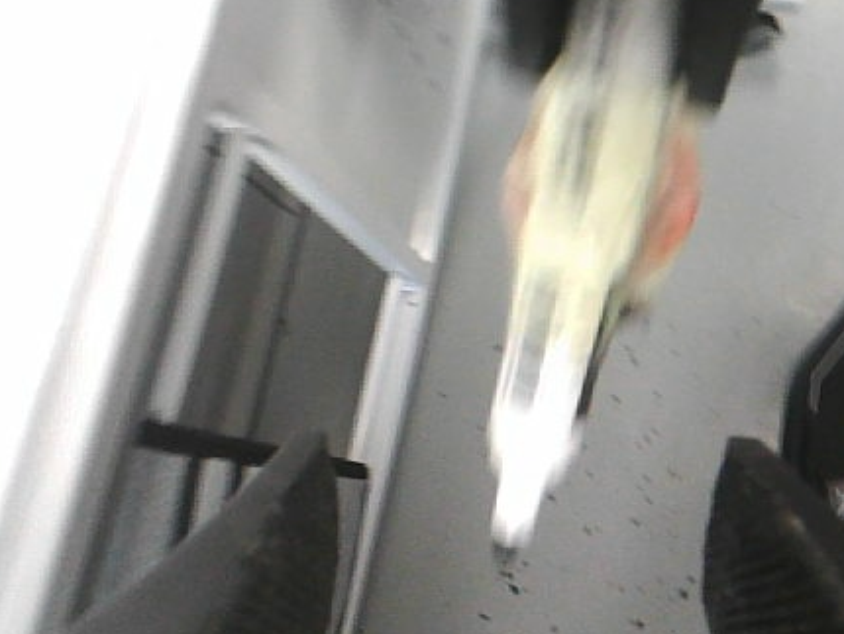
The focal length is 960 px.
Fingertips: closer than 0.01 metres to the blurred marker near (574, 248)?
no
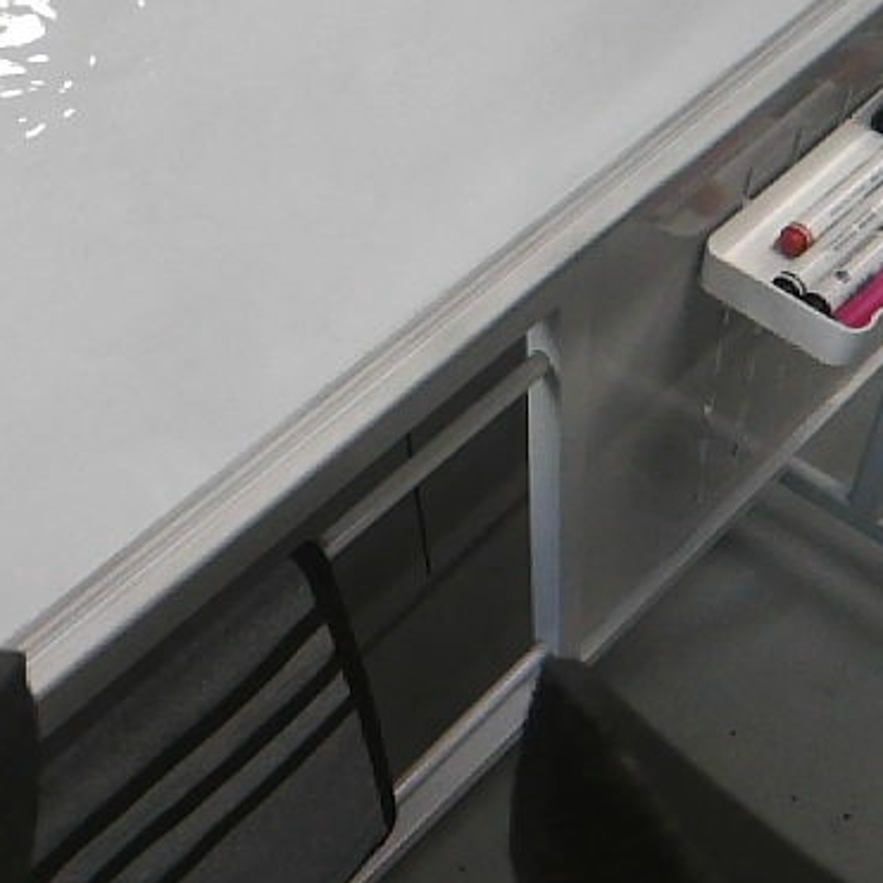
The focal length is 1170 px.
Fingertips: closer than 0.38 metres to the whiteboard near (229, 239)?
yes
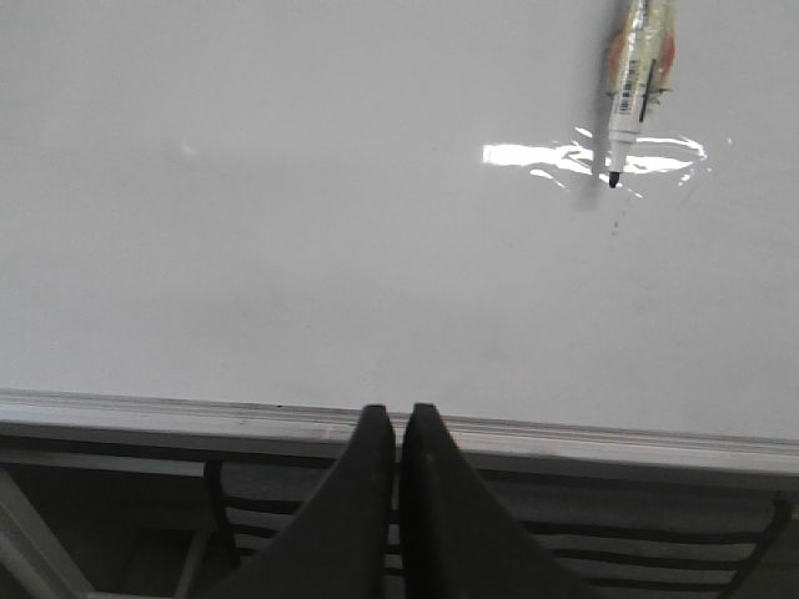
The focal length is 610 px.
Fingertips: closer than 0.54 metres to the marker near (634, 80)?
yes
